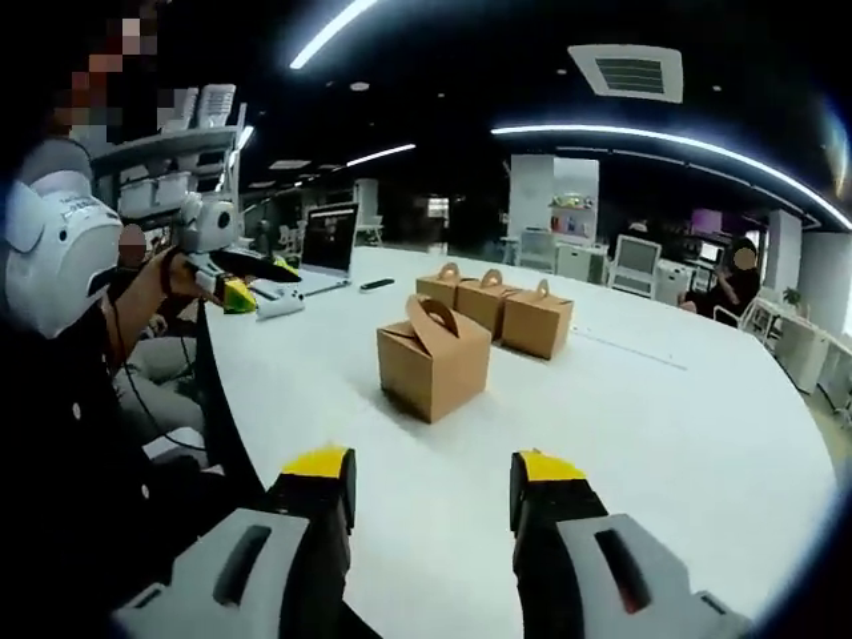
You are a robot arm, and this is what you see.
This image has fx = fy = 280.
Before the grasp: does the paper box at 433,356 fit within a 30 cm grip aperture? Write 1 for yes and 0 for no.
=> 1
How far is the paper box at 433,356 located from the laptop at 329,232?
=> 79.2 cm.
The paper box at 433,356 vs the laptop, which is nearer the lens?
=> The paper box.
